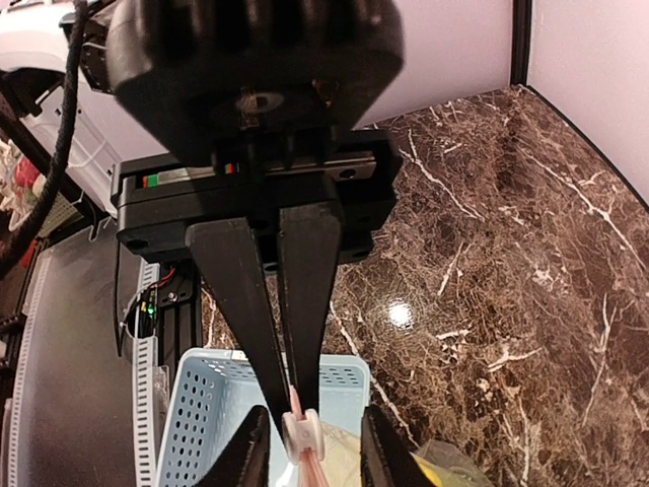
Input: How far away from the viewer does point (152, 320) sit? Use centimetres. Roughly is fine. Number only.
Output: 50
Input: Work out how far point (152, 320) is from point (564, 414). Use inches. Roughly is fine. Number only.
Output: 23
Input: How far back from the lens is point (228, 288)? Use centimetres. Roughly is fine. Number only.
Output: 10
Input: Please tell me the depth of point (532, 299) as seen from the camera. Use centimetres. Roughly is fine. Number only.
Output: 36
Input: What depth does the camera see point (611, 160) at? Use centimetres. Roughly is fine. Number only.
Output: 44
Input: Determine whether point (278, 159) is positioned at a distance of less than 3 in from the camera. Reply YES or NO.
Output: NO
